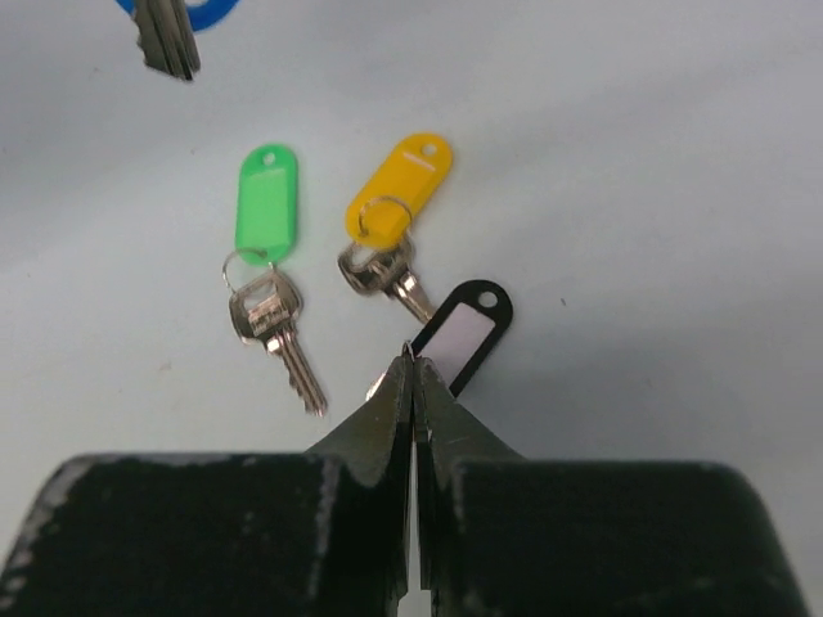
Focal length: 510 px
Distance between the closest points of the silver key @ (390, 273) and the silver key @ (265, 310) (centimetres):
1.6 centimeters
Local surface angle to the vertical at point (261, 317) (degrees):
87°
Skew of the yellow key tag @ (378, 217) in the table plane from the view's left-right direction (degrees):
56°
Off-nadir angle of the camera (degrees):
17°
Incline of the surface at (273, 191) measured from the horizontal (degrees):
3°
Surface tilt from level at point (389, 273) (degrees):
1°
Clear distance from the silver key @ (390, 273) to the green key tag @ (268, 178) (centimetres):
1.7 centimeters
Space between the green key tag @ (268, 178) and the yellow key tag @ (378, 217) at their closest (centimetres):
1.8 centimeters
